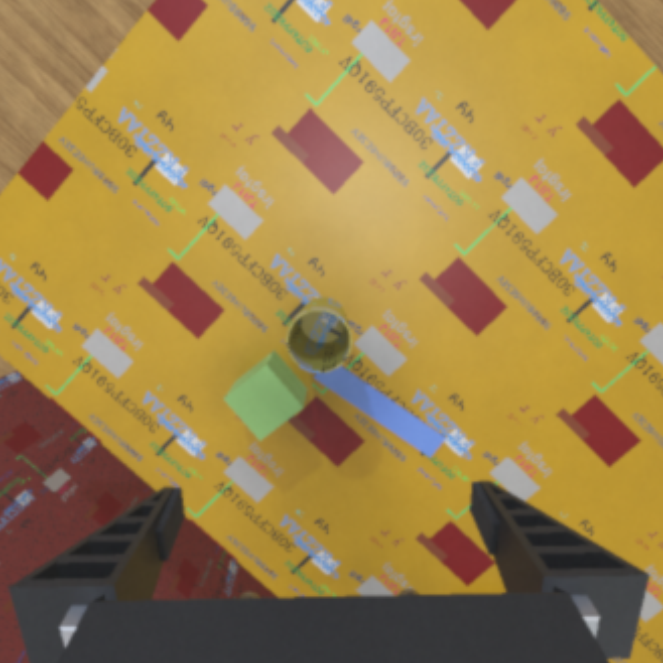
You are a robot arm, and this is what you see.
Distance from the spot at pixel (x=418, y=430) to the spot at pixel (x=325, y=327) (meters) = 0.125 m
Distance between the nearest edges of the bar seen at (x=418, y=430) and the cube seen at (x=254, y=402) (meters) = 0.012 m
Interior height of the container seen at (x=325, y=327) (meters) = 0.073 m
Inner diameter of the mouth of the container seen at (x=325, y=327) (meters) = 0.044 m
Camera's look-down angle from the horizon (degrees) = 78 degrees
